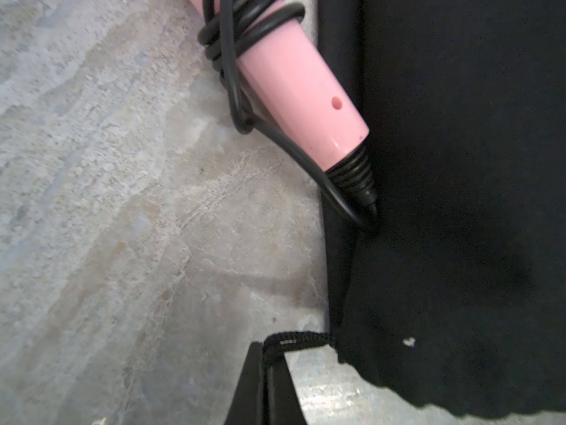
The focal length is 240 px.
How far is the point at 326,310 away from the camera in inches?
5.04

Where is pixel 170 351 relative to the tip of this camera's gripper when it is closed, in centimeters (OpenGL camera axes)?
(-4.3, -0.6, -0.7)

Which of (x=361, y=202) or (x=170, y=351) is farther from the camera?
(x=361, y=202)

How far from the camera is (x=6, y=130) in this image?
3.72 inches

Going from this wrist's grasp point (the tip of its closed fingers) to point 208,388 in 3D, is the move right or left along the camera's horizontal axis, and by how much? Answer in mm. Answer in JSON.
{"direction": "left", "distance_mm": 26}

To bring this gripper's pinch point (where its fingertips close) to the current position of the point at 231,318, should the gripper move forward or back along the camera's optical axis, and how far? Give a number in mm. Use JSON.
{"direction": "forward", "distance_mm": 18}

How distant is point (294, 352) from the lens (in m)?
0.12

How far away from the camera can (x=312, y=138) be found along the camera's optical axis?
0.372 feet

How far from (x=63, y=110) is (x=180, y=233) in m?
0.07

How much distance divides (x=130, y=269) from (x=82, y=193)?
3.8cm

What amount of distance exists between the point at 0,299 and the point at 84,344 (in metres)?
0.04

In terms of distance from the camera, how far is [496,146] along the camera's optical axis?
9.0 centimetres

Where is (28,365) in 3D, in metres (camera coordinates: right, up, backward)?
(-0.101, -0.057, -0.085)

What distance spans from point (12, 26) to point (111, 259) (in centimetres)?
11.1

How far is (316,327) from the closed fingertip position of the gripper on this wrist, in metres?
0.04

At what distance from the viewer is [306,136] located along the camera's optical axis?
0.11 metres

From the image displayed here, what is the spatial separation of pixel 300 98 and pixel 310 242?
6.7cm

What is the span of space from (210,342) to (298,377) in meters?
0.05

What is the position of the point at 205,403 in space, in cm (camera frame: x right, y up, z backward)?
(-3.5, -8.0, -10.3)

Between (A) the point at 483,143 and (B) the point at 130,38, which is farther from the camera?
(B) the point at 130,38

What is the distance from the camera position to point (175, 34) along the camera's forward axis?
12.6 centimetres

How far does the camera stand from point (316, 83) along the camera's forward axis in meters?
0.11

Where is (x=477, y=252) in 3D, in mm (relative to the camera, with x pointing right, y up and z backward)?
(69, -13, -90)

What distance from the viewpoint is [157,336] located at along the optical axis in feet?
0.33

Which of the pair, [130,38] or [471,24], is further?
[130,38]
